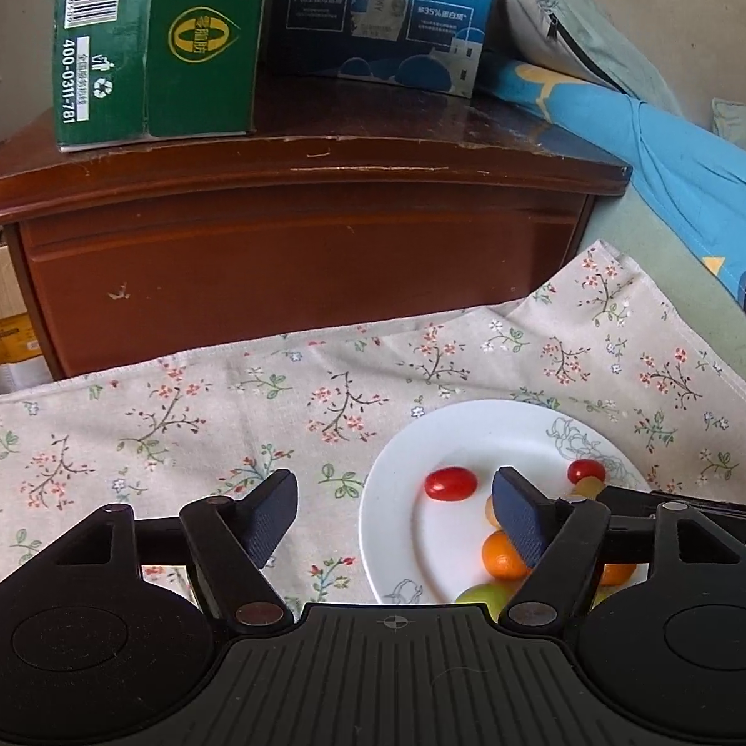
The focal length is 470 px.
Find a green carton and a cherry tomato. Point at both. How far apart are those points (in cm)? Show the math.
Green carton: pixel (159, 40), depth ≈ 16.8 cm
Cherry tomato: pixel (451, 482), depth ≈ 27.0 cm
Gap across the image ≈ 27.5 cm
Depth gap = 27.0 − 16.8 = 10.2 cm
Distance = √(gap across the image² + depth gap²) = √(27.5² + 10.2²) = 29.3 cm
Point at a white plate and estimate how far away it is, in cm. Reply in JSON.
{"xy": [397, 534], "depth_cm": 24.4}
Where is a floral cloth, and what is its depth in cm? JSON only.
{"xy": [178, 422], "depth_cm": 28.3}
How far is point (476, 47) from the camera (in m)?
0.407
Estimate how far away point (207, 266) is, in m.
0.280
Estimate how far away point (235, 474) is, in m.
0.264
